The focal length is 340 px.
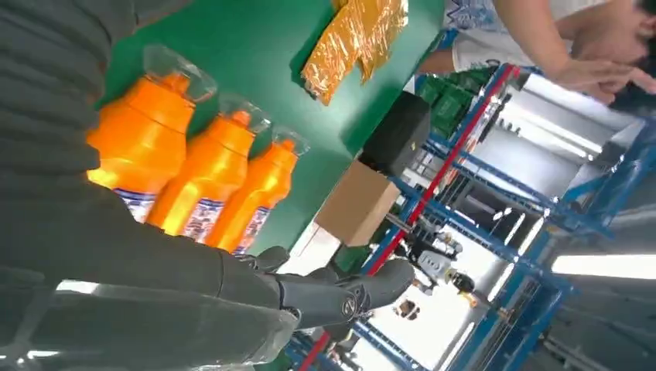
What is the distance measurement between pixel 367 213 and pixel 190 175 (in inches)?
24.09

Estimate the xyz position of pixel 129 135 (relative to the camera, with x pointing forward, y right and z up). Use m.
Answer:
(0.259, -0.155, 0.041)

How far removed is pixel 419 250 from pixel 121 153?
3.61m

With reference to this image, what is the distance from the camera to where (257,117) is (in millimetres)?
382

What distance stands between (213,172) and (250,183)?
106 mm

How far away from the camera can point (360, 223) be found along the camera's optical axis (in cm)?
89.9

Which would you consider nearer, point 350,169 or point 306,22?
point 306,22

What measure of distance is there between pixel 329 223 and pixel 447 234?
2.96 m

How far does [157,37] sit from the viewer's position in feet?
0.90

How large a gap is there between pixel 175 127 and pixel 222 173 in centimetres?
9.1

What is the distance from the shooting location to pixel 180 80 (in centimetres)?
27.7

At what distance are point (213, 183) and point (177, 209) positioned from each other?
46 mm

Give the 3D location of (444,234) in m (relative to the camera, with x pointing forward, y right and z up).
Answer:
(3.570, 1.248, -0.502)

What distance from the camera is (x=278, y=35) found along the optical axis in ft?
1.30

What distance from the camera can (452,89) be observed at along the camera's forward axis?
2.85 metres

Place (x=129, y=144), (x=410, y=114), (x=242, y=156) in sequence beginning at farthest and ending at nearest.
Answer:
(x=410, y=114)
(x=242, y=156)
(x=129, y=144)

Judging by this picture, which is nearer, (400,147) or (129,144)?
(129,144)

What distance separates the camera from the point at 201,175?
1.151 feet

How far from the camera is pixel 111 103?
26.9 cm

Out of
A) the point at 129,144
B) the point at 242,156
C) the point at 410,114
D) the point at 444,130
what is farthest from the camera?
the point at 444,130

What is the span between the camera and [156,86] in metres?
0.27

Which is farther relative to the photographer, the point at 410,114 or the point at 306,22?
the point at 410,114

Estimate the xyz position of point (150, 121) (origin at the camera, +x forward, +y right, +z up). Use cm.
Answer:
(26.7, -14.3, 5.3)
